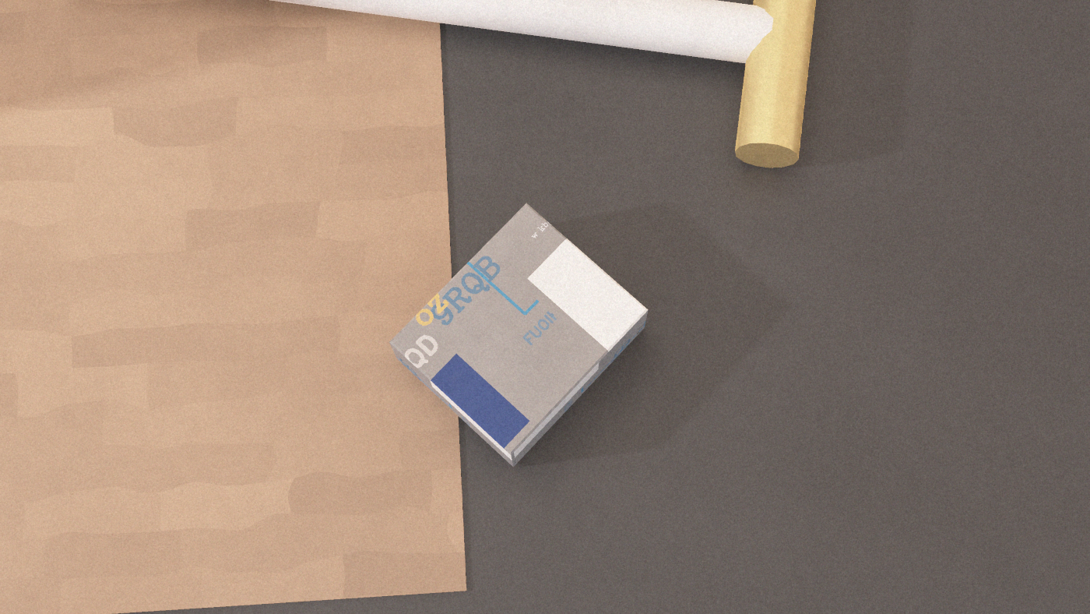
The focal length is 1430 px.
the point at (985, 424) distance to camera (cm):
58.9
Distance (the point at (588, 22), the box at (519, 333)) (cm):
14.3
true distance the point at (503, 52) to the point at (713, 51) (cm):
9.4
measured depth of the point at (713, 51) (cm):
61.7
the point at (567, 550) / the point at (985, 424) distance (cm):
18.0
